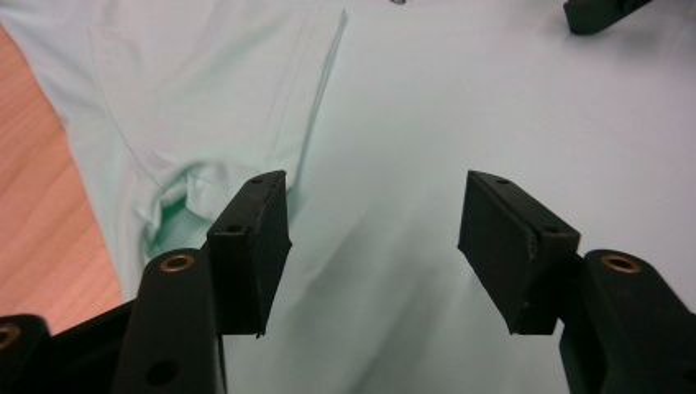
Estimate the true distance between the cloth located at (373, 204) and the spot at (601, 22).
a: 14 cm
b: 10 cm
a
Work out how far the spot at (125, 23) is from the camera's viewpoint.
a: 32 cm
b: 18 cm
b
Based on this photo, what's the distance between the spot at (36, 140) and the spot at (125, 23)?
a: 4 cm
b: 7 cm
b
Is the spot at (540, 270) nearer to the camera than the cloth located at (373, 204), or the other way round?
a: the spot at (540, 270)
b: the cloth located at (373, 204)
a
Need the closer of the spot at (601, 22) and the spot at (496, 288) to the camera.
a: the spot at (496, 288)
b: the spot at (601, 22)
a
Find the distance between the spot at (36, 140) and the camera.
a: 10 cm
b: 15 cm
b
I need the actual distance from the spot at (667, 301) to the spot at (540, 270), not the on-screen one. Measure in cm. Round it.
2 cm
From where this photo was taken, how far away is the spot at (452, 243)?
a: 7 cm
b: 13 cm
b
